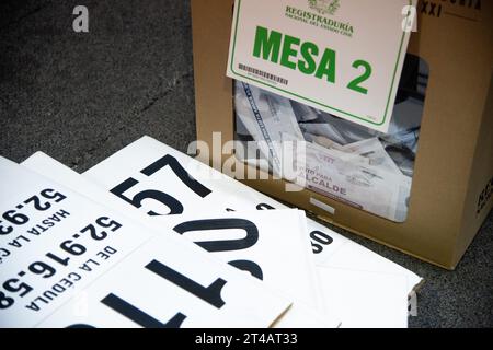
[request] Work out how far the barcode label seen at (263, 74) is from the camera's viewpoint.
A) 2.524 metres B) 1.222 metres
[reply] B
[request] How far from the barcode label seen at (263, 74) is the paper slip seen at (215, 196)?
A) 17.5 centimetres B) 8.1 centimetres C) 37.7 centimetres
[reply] A
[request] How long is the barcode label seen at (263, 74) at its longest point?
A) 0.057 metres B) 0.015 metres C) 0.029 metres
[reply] A
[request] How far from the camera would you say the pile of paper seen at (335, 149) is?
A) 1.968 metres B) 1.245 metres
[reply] B
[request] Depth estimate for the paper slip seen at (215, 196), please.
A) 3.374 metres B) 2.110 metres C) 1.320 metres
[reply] C
